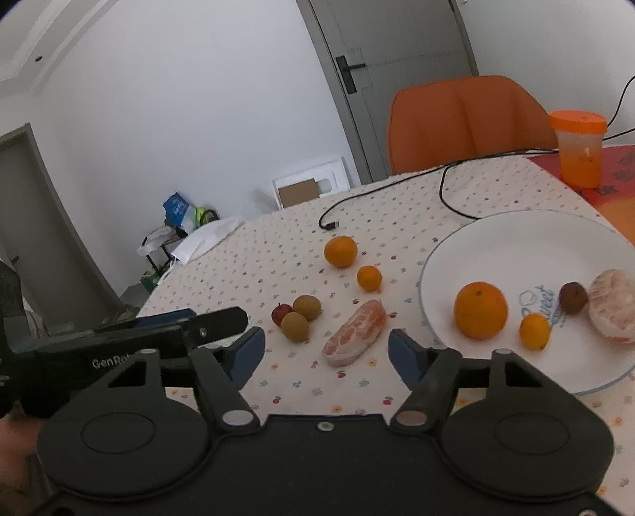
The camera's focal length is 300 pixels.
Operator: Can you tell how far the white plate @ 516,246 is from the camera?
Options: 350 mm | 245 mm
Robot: 245 mm
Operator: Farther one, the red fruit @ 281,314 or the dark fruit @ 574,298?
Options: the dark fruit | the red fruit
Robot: the red fruit
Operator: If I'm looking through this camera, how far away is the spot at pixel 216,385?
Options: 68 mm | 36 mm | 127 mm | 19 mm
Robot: 68 mm
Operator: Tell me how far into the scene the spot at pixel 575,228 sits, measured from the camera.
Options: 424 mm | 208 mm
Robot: 208 mm
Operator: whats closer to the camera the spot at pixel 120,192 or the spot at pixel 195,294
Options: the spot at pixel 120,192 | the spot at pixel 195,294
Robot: the spot at pixel 195,294
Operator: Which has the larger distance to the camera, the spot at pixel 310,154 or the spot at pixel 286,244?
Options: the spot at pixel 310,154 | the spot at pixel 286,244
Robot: the spot at pixel 310,154
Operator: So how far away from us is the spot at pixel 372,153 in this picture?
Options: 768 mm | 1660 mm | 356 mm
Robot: 1660 mm
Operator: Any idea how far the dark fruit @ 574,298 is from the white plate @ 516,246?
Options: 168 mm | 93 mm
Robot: 93 mm
